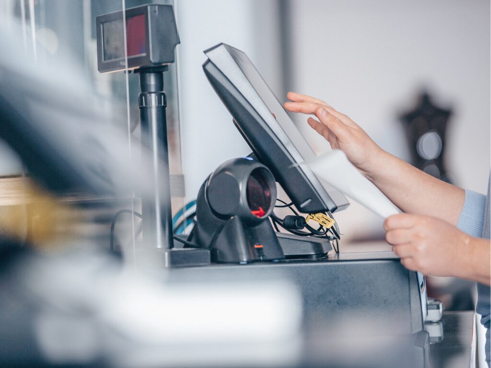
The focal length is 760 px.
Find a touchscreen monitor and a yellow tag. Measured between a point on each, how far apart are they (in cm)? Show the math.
Touchscreen monitor: at (268, 129), depth ≈ 109.3 cm
Yellow tag: at (321, 220), depth ≈ 120.3 cm
Gap in the image plane ≈ 16.1 cm
Depth gap = 120.3 - 109.3 = 11.0 cm
Total distance = √(gap in the image plane² + depth gap²) = √(16.1² + 11.0²) = 19.5 cm
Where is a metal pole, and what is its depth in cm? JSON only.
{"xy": [160, 158], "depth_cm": 108.5}
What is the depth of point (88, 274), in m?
1.054
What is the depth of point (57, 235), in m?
1.045
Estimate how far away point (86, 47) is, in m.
1.108
